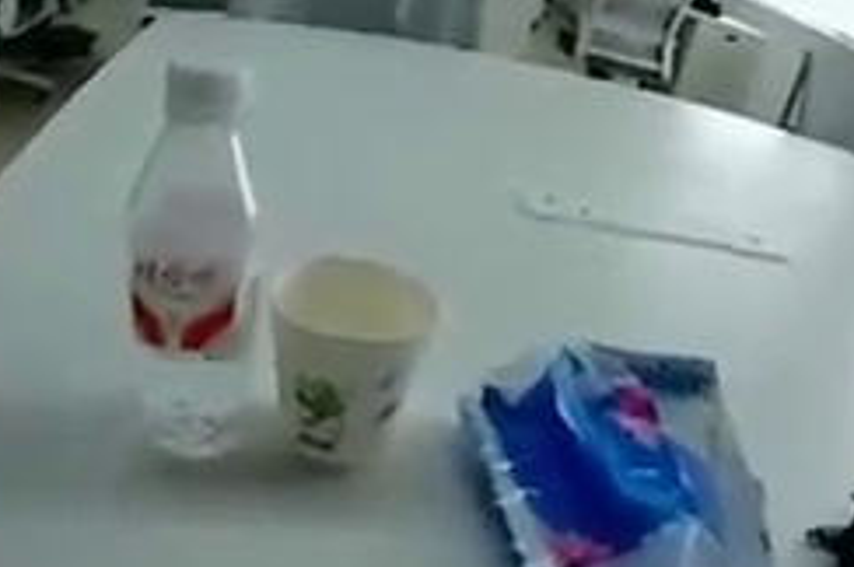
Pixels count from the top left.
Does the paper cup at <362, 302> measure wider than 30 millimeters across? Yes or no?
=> Yes.
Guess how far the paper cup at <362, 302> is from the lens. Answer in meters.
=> 0.327 meters.
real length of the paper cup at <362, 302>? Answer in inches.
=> 3.5 inches.
